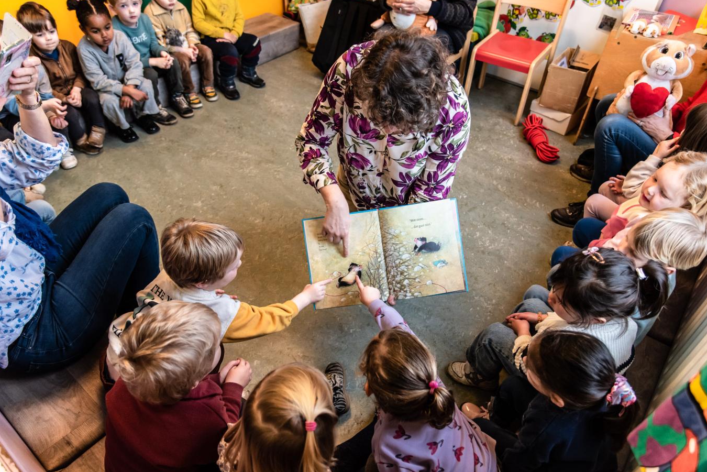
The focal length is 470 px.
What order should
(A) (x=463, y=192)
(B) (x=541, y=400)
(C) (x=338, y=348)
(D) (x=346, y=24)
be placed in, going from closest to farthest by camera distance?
(B) (x=541, y=400)
(C) (x=338, y=348)
(A) (x=463, y=192)
(D) (x=346, y=24)

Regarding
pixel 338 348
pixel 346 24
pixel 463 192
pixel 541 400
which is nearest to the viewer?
pixel 541 400

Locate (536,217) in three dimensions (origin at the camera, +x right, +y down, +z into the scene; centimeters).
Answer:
(117, -12, 300)

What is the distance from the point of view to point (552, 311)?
204 cm

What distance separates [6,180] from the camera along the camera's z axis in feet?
5.79

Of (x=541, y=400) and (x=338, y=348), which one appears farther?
(x=338, y=348)

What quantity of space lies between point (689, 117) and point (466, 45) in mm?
2092

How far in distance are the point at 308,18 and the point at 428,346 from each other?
3.50 meters

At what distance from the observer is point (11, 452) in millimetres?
1269

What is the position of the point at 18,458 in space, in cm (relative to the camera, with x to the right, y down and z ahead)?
(-94, 63, 130)

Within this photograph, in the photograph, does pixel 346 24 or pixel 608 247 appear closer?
pixel 608 247

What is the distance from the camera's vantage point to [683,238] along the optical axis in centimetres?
171

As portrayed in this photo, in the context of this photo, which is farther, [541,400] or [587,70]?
[587,70]

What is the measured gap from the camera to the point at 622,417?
4.30ft

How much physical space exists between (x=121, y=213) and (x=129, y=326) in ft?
1.86

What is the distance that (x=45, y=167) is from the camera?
5.92 feet

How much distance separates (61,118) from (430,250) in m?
2.74

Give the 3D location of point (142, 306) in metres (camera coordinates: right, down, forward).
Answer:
(-0.73, 0.24, 1.60)

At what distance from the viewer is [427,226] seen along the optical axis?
1.92m

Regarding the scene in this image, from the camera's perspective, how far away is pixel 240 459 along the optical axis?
1.13 meters

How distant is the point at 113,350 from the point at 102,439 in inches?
14.0

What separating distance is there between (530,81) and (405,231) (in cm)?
228

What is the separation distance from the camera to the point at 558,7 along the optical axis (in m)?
3.60
